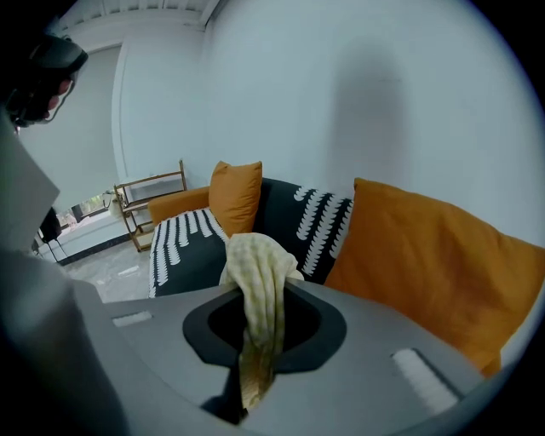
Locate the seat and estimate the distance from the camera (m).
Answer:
[184,247], 0.542 m

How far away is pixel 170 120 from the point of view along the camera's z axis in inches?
37.81

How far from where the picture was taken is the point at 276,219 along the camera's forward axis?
0.549 meters

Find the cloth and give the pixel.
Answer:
(258,281)

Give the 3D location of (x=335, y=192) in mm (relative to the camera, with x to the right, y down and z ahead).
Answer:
(224, -87, 413)

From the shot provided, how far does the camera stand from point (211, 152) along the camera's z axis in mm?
1054

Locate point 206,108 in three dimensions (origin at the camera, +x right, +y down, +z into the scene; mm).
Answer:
(-665, -1118, 1007)

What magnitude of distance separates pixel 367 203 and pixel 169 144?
1.718 m

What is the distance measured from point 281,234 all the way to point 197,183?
1.397 m

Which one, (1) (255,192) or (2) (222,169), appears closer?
(1) (255,192)

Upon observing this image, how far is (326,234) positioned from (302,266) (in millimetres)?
157

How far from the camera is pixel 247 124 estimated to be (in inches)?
25.12

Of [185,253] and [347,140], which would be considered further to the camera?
[185,253]

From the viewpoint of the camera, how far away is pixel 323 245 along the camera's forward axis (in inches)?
15.95

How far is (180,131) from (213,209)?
1151 mm

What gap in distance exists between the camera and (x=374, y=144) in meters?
0.273

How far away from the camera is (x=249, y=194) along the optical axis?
20.50 inches

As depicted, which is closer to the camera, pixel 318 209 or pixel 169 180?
pixel 318 209

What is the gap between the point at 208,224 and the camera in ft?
2.390
